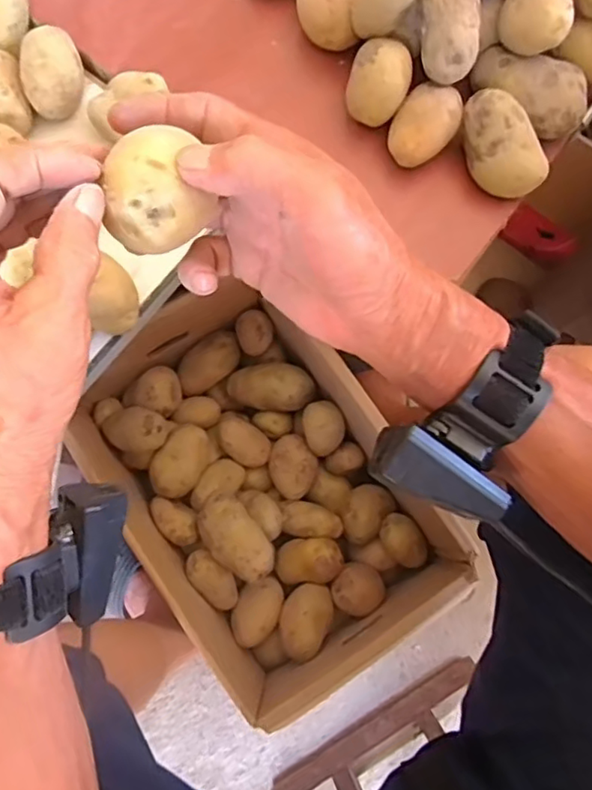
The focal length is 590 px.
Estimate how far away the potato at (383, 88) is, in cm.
47.0
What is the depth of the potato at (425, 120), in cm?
46.8
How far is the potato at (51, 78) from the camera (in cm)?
48.1
